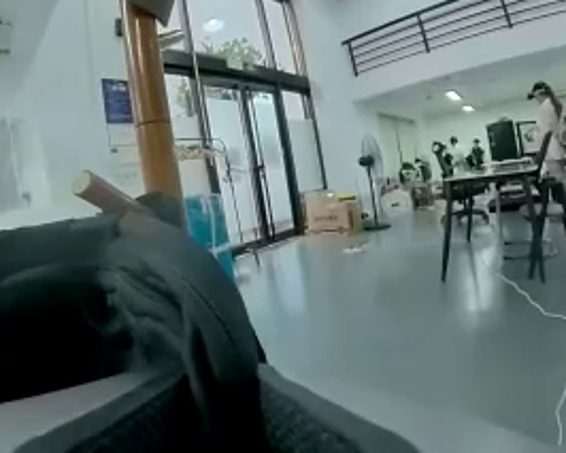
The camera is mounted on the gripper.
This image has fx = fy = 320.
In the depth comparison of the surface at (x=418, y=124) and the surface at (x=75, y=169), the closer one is the surface at (x=75, y=169).
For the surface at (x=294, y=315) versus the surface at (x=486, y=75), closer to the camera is the surface at (x=294, y=315).
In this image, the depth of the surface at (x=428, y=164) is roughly 6.06 metres.
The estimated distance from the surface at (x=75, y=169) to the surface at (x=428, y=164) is 5.94 metres.
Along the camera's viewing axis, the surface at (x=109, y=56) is 2.53 metres out.
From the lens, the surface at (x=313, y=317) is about 2.15 metres away.
